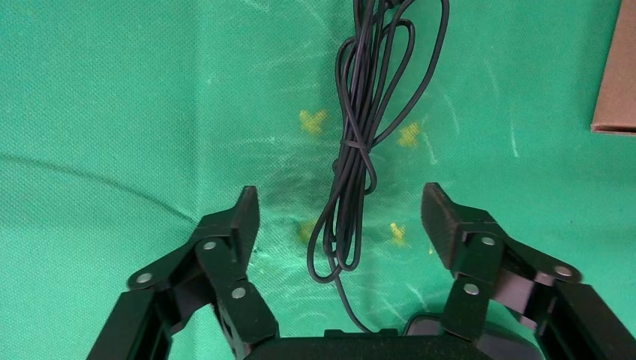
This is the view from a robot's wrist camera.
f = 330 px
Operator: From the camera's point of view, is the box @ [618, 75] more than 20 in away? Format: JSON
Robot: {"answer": false}
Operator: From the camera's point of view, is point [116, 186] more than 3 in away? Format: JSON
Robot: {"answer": true}
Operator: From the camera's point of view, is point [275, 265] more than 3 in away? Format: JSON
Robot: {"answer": true}
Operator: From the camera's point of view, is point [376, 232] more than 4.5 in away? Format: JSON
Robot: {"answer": true}
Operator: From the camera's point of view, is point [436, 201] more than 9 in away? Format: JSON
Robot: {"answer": false}
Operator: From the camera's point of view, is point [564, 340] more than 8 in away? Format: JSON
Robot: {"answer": false}
